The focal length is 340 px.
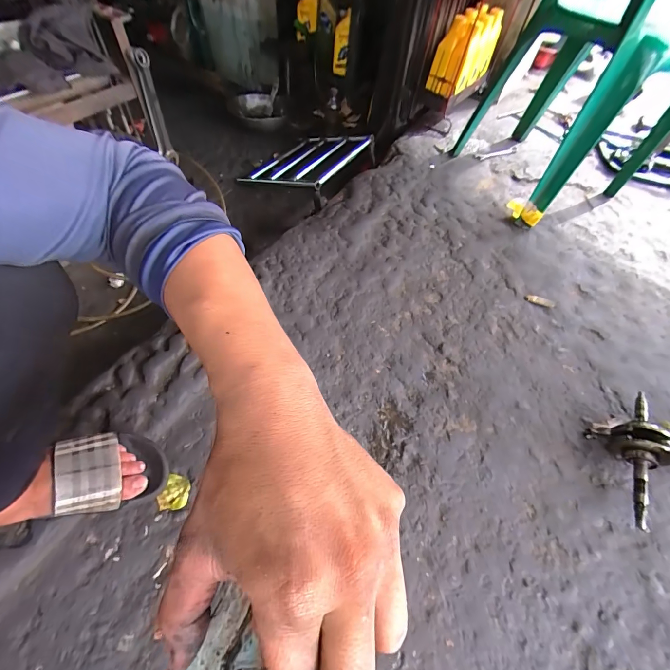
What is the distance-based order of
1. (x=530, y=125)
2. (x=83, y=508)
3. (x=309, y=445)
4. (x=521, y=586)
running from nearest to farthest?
(x=309, y=445)
(x=83, y=508)
(x=521, y=586)
(x=530, y=125)

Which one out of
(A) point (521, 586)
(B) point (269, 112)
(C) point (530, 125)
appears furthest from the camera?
(B) point (269, 112)

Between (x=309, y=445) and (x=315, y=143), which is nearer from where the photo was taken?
(x=309, y=445)

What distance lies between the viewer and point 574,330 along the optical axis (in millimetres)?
809

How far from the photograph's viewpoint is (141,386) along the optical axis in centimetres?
60.5

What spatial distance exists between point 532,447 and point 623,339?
16.12 inches

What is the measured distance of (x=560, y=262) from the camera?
3.096 feet

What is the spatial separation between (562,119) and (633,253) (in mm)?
846

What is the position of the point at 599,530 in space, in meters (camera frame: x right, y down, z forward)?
(0.448, 0.331, 0.570)

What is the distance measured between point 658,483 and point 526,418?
24.6cm

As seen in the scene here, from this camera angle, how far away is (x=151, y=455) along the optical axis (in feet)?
1.746

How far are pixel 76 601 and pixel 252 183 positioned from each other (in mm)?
1169

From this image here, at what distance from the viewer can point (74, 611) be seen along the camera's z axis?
45.0 cm

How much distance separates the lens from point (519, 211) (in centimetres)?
99.0

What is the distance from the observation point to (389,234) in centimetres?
92.7

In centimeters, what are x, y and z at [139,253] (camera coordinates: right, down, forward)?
(-12.9, -5.4, 22.2)

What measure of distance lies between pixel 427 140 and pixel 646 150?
67.7 centimetres

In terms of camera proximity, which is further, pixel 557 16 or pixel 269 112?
pixel 269 112

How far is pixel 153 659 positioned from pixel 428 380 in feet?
1.995

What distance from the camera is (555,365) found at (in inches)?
29.48

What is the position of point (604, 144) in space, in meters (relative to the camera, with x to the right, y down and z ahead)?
(1.086, -0.770, 1.359)

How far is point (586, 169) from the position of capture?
1.239m

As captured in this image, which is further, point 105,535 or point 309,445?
point 105,535
